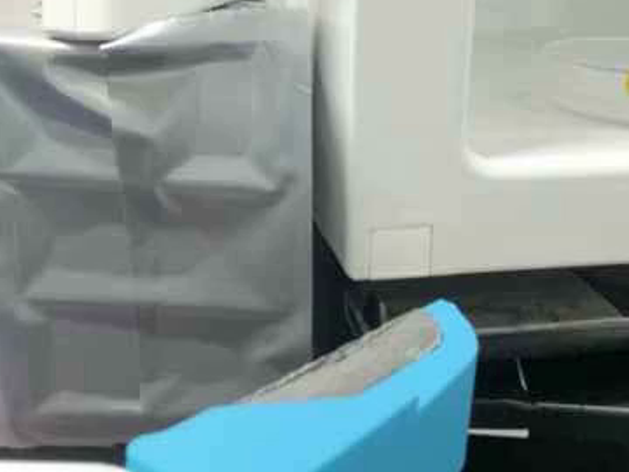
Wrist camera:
- farther object (pixel 235,159 | pixel 563,387): pixel 563,387
- camera depth of pixel 23,161 (centimetres): 21.4
- real distance pixel 563,387 to pixel 14,399 (centimetres): 16.9
